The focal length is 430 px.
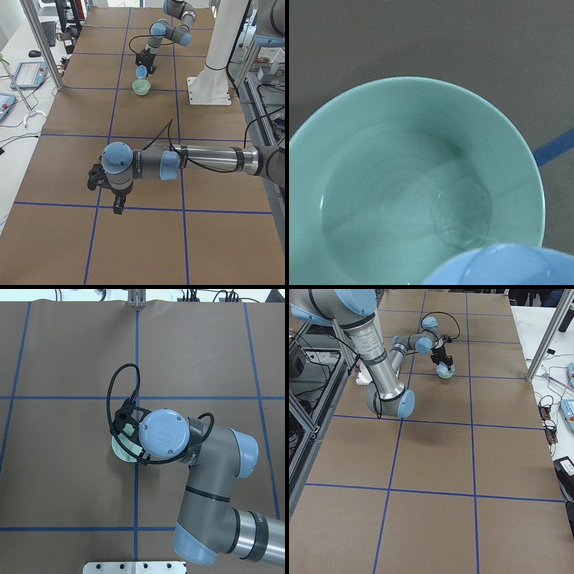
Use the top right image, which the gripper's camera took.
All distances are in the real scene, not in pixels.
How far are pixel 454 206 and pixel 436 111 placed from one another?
0.177 ft

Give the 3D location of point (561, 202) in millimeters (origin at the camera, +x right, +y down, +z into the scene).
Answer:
(75, 35, 245)

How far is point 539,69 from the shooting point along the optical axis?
9.99 inches

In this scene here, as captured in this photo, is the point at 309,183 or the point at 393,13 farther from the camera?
the point at 393,13

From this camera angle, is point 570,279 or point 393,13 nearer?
point 570,279

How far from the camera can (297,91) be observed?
0.234 meters

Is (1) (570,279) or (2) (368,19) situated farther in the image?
(2) (368,19)

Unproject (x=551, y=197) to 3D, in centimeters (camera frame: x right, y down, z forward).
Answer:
(6.9, 3.2, 24.5)

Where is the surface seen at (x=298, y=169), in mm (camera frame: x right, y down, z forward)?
(-58, 12, 198)

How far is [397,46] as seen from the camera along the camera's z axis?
244 mm

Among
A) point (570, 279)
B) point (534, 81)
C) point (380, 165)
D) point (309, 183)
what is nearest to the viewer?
point (570, 279)

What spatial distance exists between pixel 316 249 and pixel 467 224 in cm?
7.6

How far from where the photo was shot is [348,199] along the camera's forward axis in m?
0.227

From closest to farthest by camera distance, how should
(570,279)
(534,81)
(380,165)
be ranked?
(570,279) → (380,165) → (534,81)

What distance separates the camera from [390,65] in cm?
24.2

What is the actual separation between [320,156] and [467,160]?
7.6 cm

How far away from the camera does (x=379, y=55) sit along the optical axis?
0.242 meters

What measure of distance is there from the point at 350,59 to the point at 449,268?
128mm

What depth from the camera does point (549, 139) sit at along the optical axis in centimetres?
24.9

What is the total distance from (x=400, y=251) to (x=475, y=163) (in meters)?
0.060

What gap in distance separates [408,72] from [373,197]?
0.071m

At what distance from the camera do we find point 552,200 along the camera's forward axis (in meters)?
0.245

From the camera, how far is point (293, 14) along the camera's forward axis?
0.785ft
